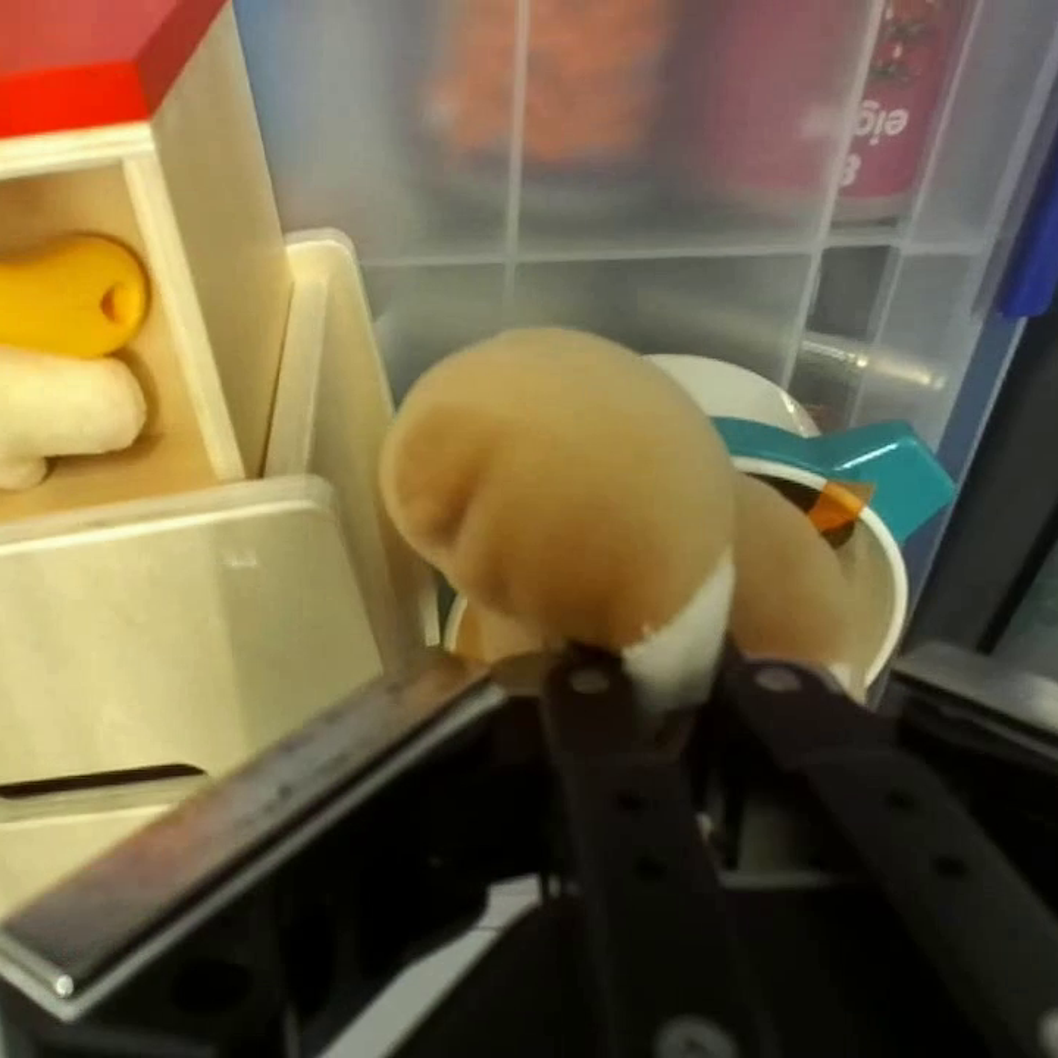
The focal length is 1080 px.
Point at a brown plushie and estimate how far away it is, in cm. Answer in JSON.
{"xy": [570, 501], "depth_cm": 14.8}
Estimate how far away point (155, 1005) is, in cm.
8.1
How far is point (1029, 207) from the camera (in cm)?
28.6
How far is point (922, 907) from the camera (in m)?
0.09
